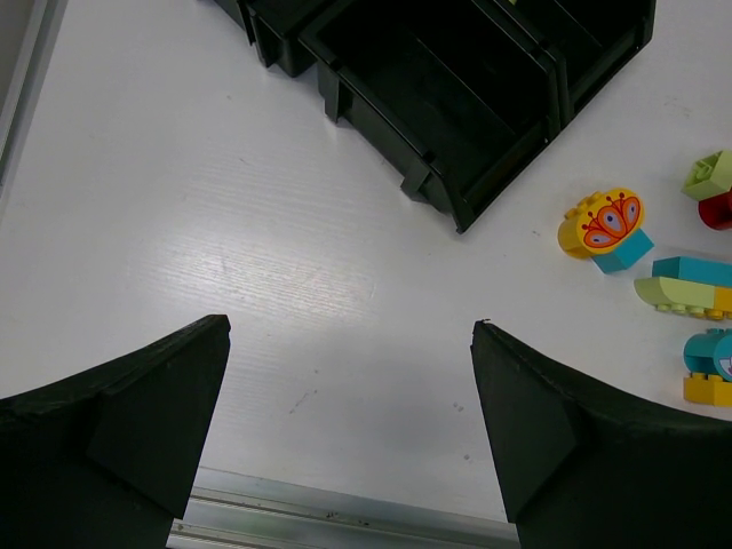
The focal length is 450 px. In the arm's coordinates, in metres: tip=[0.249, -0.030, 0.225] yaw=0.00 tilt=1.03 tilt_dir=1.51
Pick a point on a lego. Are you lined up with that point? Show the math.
Lego: pixel (710, 177)
Where the gripper would land if lowered vertically: (333, 336)
Offset right in the image: about 0.310 m
Offset up in the image: about 0.133 m
Image right, in the arm's axes = (cos(yaw), sin(yaw)) = (cos(0.00), sin(0.00)) = (1.000, 0.000)
Image up, in the arm's axes = (-sin(yaw), cos(yaw)) = (0.000, 1.000)
Move = offset right * image right + offset up * image up = 0.310 * (1.000, 0.000) + 0.133 * (0.000, 1.000) = (0.310, 0.133) m
New position = tip + move = (0.249, -0.030) + (0.310, 0.133) = (0.559, 0.103) m
Distance to move = sqrt(0.310^2 + 0.133^2) = 0.337 m
Lined up (within 0.02 m)? 0.337 >= 0.02, so no
